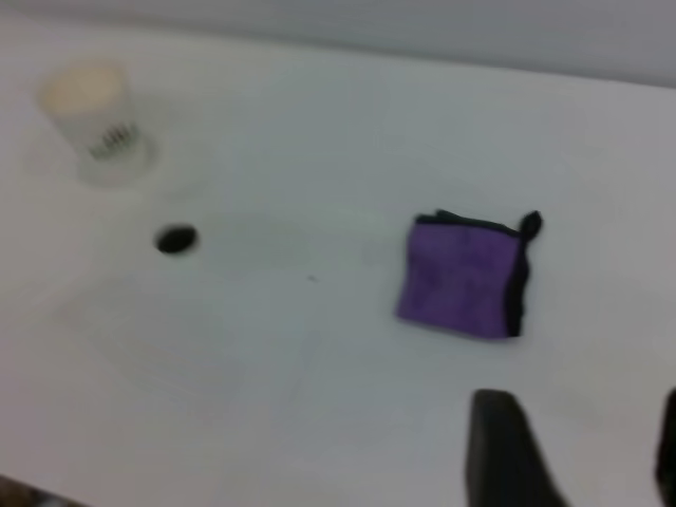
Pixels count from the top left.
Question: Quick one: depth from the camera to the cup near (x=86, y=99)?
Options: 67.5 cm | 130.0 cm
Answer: 67.5 cm

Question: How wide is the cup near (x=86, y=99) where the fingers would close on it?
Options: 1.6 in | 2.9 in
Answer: 2.9 in

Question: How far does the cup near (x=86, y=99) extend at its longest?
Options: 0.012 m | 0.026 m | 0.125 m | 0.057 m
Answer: 0.125 m

